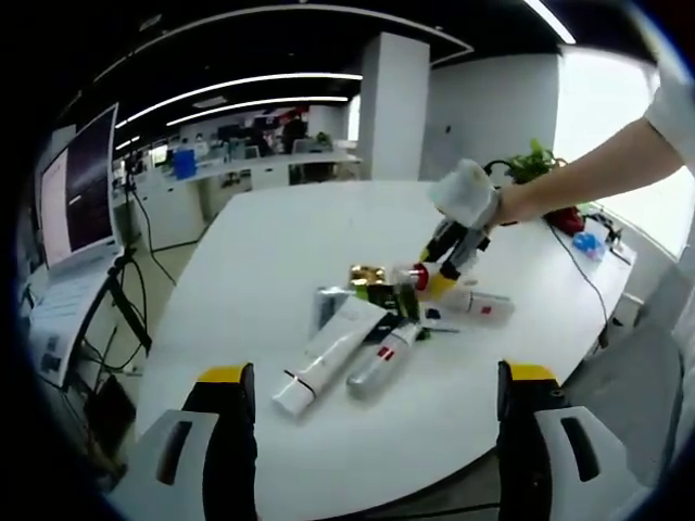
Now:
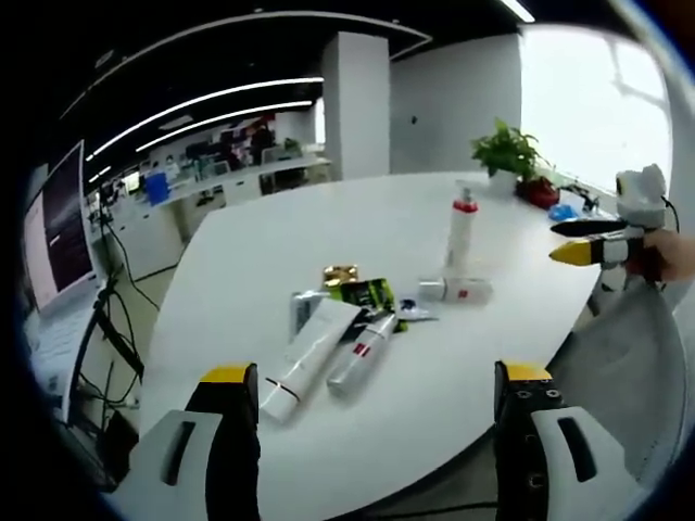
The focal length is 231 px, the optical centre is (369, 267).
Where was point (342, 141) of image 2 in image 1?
[375, 141]
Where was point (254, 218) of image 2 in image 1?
[282, 207]
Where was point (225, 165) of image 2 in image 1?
[255, 150]
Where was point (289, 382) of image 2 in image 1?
[307, 377]
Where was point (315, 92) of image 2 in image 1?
[352, 89]
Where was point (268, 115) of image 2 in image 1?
[303, 106]
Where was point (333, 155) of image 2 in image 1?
[365, 154]
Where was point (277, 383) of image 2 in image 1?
[294, 377]
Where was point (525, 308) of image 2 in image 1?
[542, 332]
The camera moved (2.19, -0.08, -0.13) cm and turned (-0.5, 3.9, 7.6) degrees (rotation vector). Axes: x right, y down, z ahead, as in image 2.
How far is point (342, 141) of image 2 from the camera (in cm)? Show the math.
In image 1: (375, 141)
Lens distortion: too large to triangulate
Estimated depth ≈ 246.0 cm
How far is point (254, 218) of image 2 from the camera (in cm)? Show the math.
In image 1: (282, 207)
Lens distortion: too large to triangulate
Estimated depth ≈ 72.3 cm
